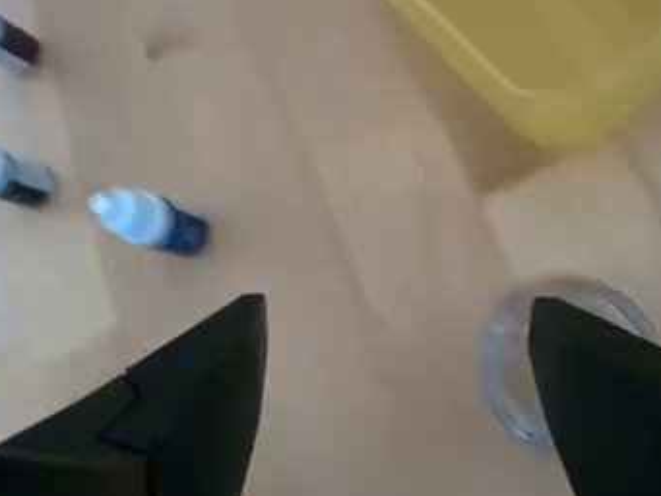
How far does the camera sit from the point at <192, 493>? -> approx. 7.1 cm
In this image, which is closer: the point at <305, 41> or the point at <648, 374>? -> the point at <648, 374>
Estimate the camera's range to the point at <369, 212>. -> approx. 21.6 cm
In terms of depth, which comes first from the camera: the point at <61, 307> or the point at <375, 111>? -> the point at <375, 111>
If you measured straight from the point at <305, 41> to the point at <369, 212> with a ruler, what would you get? -> approx. 7.3 cm
Is the point at <192, 256> less than 40 cm from the camera? (yes/no) -> yes
Using depth, how far is the point at <375, 111> from the point at <61, 307>? -> approx. 14.6 cm
